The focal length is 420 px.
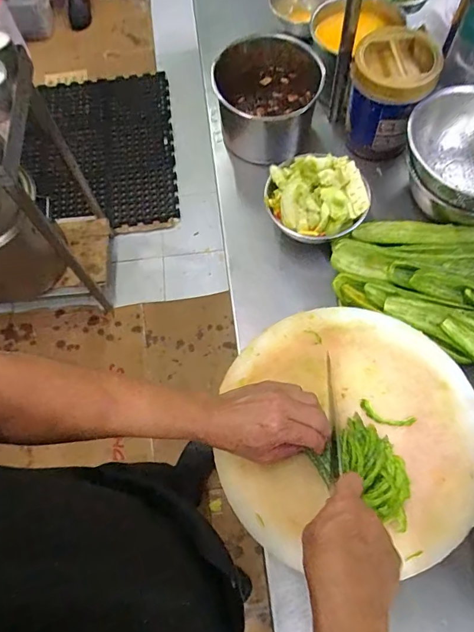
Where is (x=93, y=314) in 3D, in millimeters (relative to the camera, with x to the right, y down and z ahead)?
(-587, -1, 1747)

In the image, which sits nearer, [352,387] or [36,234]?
[352,387]

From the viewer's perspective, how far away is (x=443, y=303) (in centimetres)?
63.9

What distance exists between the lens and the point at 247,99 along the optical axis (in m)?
0.838

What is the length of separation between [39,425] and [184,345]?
49.23 inches

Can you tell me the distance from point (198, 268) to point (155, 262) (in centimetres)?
19.4

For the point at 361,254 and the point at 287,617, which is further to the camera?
the point at 361,254

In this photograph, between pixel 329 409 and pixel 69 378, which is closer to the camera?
pixel 69 378

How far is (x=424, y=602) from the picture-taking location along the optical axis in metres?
0.534

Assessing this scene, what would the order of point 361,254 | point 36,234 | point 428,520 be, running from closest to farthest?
1. point 428,520
2. point 361,254
3. point 36,234

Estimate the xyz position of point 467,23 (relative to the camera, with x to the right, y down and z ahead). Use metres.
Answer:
(0.365, -0.461, 0.685)

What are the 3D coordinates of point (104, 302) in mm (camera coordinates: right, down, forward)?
(-538, -51, 1732)

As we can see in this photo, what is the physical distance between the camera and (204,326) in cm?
164.4

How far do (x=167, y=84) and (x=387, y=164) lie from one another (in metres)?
1.769

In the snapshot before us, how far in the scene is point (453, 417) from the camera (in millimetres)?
544

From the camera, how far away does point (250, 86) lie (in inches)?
33.03

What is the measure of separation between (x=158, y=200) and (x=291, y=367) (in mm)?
1624

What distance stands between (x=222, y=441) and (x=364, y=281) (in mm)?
349

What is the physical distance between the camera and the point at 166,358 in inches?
65.33

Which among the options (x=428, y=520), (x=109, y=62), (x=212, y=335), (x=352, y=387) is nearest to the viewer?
(x=428, y=520)

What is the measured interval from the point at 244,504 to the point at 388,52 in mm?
745

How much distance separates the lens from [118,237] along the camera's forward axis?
6.149ft

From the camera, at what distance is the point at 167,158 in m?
2.110
